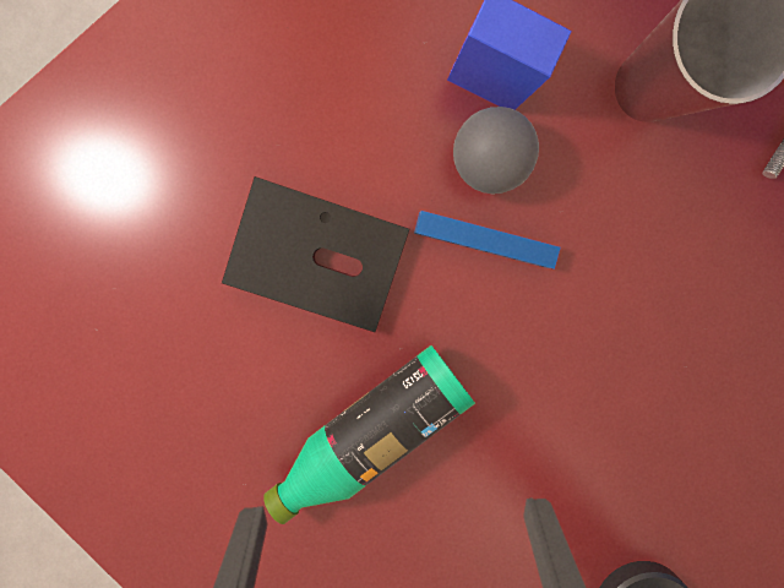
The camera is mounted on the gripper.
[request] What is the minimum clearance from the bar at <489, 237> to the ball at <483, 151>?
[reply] 0.027 m
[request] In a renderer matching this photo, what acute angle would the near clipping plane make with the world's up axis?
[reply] 84 degrees
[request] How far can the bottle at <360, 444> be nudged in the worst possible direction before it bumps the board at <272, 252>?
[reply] 0.036 m
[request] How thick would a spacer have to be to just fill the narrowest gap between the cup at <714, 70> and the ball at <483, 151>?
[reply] 0.086 m
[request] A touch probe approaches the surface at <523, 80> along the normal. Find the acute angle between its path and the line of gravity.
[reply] 90 degrees
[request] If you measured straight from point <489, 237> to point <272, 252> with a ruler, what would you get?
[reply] 0.180 m
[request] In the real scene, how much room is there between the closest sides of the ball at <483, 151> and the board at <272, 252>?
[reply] 0.059 m
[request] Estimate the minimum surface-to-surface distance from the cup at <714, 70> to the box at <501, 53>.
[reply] 0.064 m
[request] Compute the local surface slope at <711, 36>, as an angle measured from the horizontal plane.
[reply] 83 degrees
